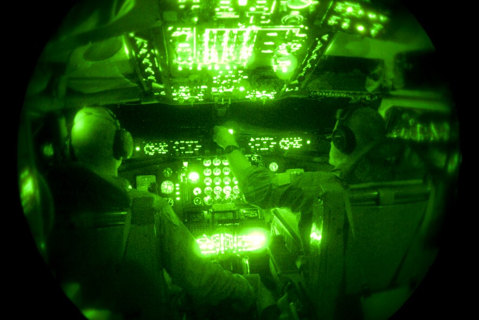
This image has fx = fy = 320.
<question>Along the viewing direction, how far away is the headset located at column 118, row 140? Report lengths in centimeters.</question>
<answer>108</answer>
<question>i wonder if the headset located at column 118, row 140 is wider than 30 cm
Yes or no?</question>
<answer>no</answer>
